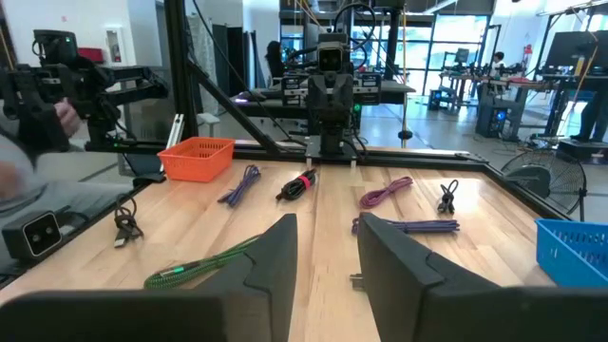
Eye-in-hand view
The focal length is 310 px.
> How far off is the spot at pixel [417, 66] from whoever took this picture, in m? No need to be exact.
roughly 5.0 m
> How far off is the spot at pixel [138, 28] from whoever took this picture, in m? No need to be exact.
roughly 5.0 m
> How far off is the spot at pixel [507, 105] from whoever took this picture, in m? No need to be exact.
roughly 4.4 m
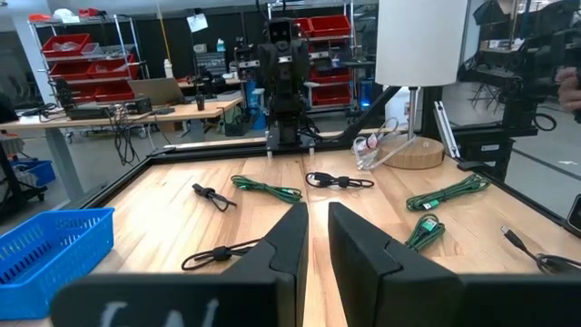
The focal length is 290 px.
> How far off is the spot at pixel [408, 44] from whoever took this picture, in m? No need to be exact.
roughly 0.5 m
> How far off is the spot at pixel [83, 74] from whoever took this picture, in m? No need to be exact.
roughly 3.8 m
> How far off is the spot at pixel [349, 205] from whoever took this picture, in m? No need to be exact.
roughly 0.5 m
